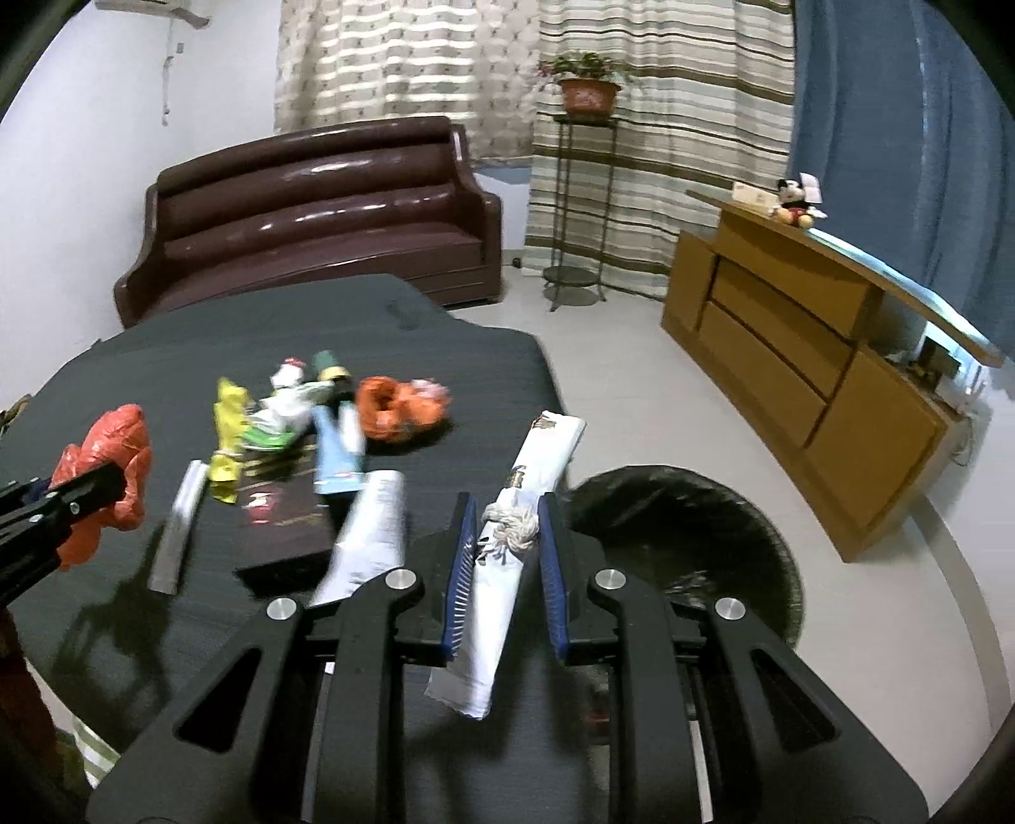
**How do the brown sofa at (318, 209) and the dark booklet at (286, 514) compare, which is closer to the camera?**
dark booklet

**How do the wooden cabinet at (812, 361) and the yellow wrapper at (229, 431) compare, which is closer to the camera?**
yellow wrapper

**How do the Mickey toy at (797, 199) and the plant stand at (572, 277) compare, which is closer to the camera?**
Mickey toy

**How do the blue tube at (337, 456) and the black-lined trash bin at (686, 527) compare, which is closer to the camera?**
blue tube

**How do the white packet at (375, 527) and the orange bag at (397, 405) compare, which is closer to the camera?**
white packet

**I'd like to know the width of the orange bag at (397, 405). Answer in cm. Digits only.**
3.5

